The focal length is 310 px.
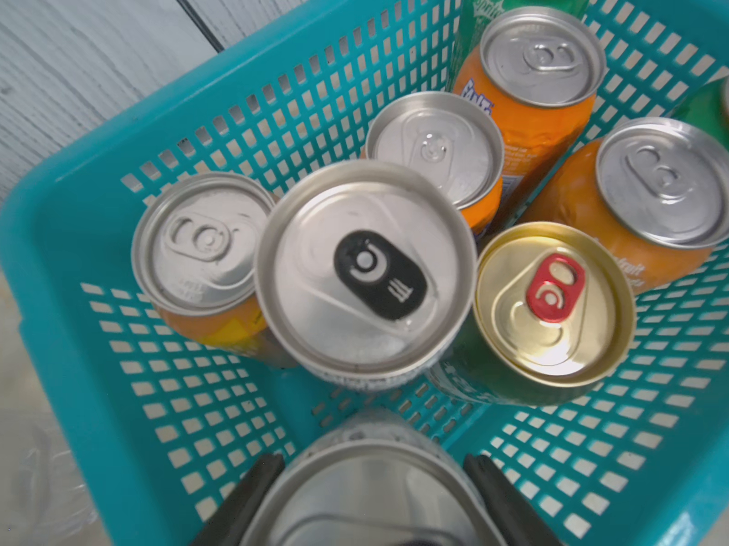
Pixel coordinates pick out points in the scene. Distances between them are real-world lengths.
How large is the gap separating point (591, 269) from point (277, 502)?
11.0 centimetres

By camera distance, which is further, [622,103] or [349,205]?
[622,103]

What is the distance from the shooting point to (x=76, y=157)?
13.3cm

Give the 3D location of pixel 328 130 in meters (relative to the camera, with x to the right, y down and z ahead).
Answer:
(-0.023, -0.086, 0.203)

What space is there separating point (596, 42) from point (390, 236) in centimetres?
12.9

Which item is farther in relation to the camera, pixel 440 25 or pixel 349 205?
pixel 440 25

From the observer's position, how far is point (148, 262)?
0.329 ft

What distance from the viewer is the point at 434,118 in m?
0.119

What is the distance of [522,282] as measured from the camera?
97mm

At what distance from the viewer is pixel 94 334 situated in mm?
124

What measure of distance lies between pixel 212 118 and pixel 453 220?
0.453 ft

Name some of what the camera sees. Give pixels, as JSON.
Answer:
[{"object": "white can", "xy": [369, 440]}]

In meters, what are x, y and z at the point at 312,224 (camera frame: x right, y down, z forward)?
(-0.013, -0.011, 0.077)

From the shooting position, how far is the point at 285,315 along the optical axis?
0.228ft

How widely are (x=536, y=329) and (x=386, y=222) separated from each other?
56 millimetres

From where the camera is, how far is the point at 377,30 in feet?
0.596

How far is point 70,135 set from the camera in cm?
22.7

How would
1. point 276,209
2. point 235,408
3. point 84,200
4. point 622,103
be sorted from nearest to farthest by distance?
point 276,209
point 84,200
point 235,408
point 622,103
